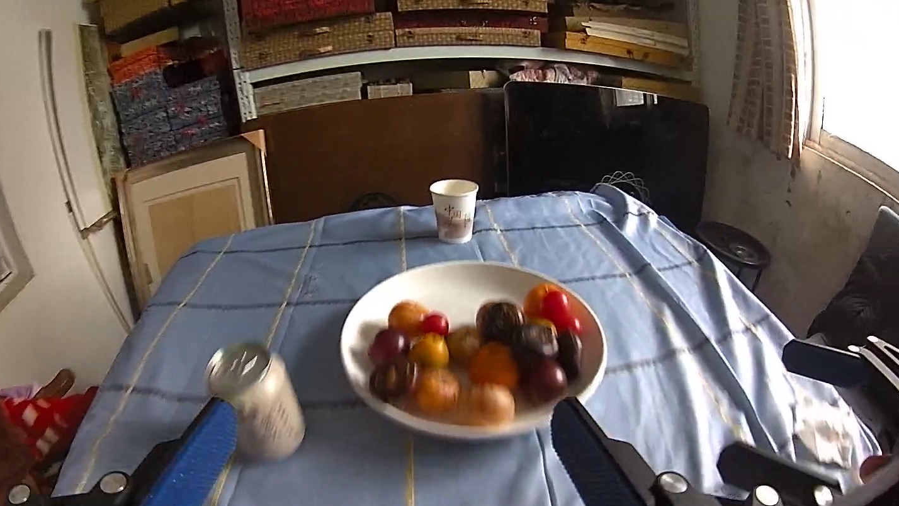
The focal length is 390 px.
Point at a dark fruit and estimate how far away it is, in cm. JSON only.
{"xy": [390, 344], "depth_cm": 35.1}
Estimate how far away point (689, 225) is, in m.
1.345
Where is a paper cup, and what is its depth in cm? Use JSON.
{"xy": [452, 196], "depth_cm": 54.3}
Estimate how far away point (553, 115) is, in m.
1.166
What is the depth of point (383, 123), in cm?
126.7
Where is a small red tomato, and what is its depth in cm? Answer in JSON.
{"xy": [435, 324], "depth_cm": 36.5}
